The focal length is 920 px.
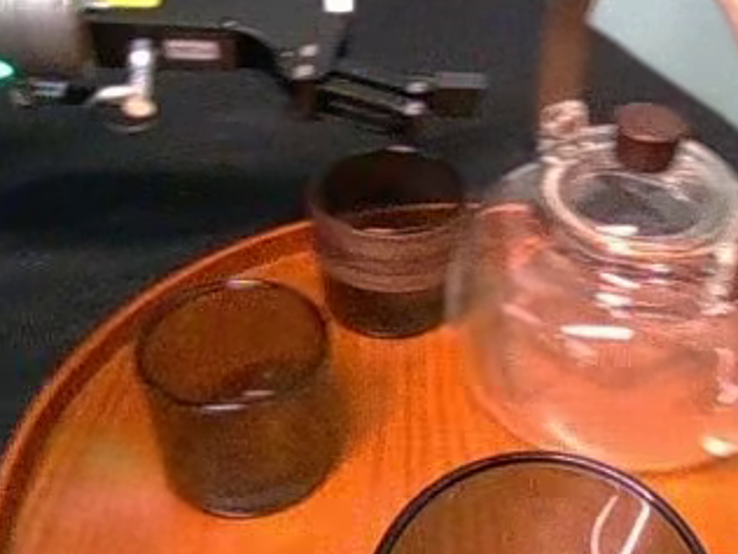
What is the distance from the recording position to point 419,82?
358mm

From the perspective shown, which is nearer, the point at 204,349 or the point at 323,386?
the point at 323,386

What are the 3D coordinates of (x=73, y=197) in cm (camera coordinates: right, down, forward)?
(-15.4, -4.1, 51.9)

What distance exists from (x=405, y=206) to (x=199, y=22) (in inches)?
4.85

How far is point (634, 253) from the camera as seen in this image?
12.10 inches

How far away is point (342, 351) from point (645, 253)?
0.153 meters

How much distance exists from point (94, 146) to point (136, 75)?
0.212m

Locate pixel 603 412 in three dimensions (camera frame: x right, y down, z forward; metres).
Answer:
(0.084, 0.049, 0.322)

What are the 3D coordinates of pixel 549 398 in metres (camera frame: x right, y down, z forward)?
(0.066, 0.045, 0.331)

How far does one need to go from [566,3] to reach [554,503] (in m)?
0.214

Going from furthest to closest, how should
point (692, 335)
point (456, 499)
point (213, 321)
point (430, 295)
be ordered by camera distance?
point (430, 295) > point (213, 321) > point (692, 335) > point (456, 499)

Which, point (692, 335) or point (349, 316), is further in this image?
point (349, 316)

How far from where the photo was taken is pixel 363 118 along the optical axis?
36.6cm

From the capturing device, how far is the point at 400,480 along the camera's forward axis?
0.349 metres

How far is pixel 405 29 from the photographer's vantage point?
2.229ft

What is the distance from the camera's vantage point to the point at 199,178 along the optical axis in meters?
0.528

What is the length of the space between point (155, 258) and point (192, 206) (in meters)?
0.046

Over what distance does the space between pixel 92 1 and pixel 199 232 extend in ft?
0.484

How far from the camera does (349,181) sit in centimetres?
42.6

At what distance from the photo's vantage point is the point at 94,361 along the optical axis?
40.1 cm

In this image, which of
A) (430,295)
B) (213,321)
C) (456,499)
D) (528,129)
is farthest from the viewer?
(528,129)

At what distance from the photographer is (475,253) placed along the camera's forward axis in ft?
1.182

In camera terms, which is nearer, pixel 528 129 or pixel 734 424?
pixel 734 424
